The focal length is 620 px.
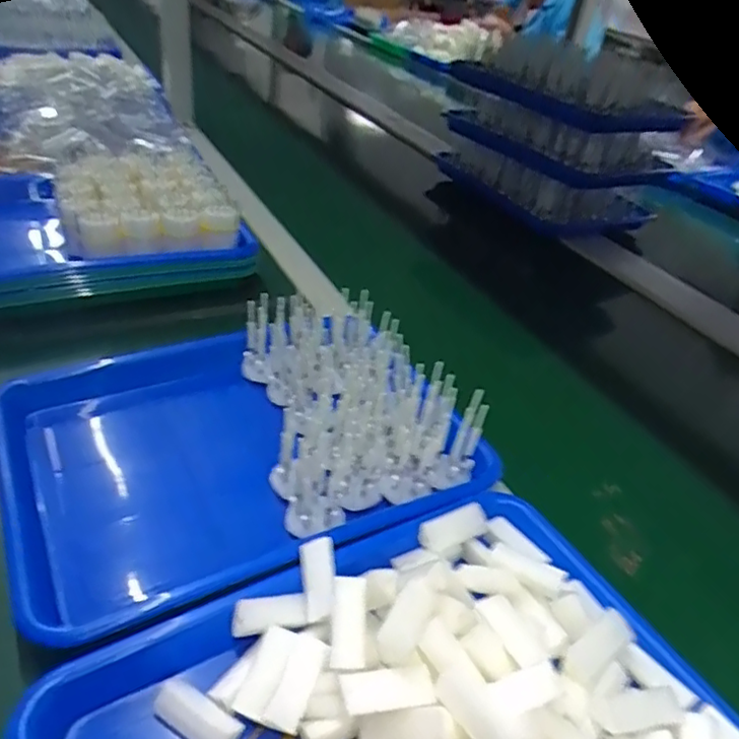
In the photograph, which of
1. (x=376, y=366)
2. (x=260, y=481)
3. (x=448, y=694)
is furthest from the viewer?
(x=376, y=366)

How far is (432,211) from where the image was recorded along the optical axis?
3.952 feet

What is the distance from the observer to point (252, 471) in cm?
47.7

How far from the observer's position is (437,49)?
2084 millimetres

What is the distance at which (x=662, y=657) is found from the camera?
1.175 ft

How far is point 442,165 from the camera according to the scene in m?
1.140

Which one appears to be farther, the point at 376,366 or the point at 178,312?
the point at 178,312

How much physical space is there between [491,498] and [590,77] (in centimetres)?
66.4

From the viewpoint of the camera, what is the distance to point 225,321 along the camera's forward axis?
668 mm

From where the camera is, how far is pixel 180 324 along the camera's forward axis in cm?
65.7

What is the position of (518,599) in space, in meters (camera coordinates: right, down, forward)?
(0.089, 0.137, 0.372)

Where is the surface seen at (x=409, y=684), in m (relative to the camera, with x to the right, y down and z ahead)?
(0.020, 0.157, 0.311)

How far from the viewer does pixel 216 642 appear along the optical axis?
1.157 feet

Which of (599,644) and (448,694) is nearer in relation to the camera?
(448,694)

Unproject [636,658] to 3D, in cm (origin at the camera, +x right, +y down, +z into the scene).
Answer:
(15.3, 16.5, 35.6)

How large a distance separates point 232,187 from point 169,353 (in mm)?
259

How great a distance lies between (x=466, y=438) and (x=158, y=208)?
415 millimetres

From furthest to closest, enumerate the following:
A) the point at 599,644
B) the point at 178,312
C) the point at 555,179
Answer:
1. the point at 555,179
2. the point at 178,312
3. the point at 599,644

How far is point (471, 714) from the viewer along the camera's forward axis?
30.7cm

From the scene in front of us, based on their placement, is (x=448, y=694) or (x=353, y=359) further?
(x=353, y=359)

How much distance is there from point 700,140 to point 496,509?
1.329 m

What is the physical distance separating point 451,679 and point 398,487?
0.164 metres

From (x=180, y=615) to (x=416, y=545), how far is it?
0.153m
